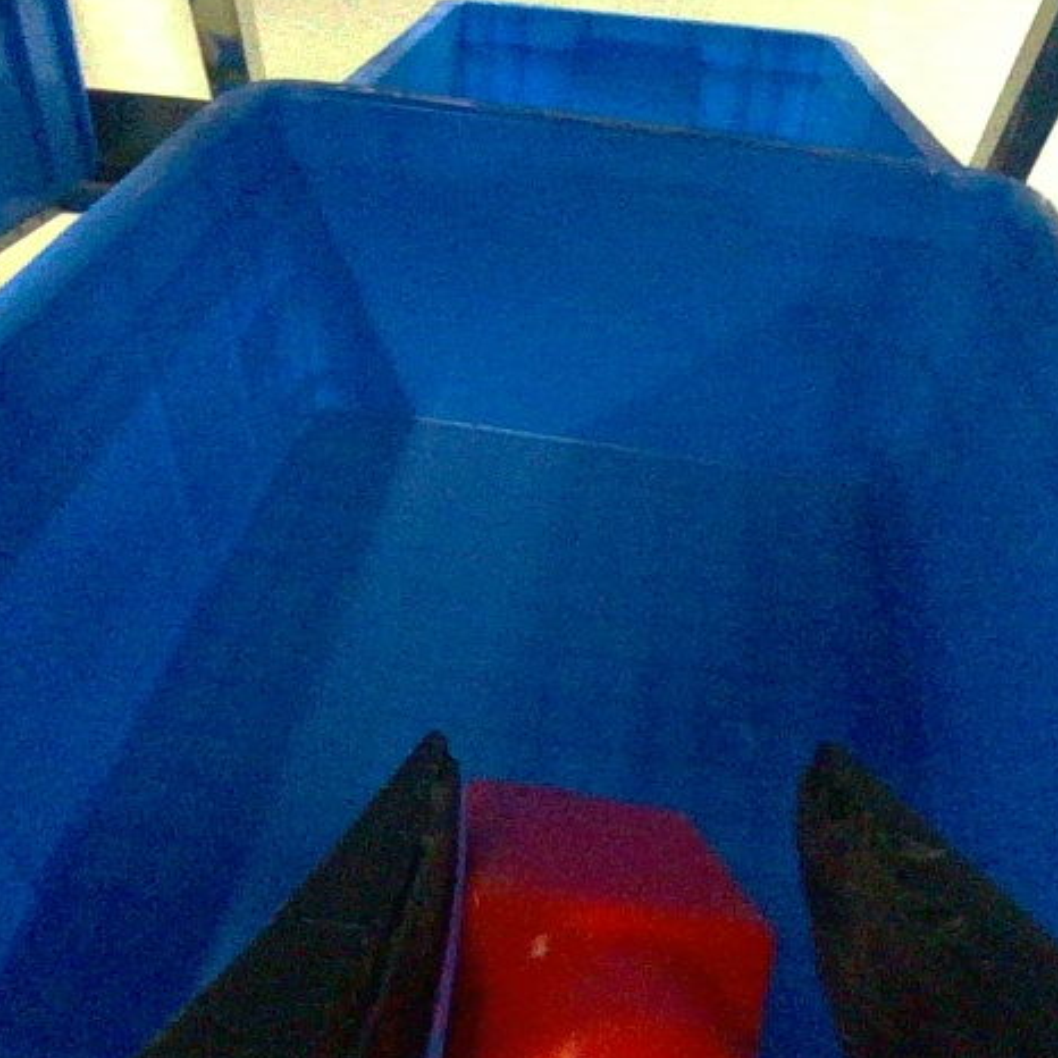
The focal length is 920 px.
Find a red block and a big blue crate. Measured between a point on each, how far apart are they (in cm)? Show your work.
Red block: pixel (607, 934), depth: about 8.2 cm
Big blue crate: pixel (141, 448), depth: about 29.7 cm
Offset in the image plane: about 15.1 cm
Depth offset = 29.7 - 8.2 = 21.5 cm
Total distance = sqrt(offset in the image plane^2 + depth offset^2) = sqrt(15.1^2 + 21.5^2) = 26.3 cm
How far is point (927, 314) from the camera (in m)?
0.380
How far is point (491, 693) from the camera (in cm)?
36.5
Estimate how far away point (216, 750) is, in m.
0.332
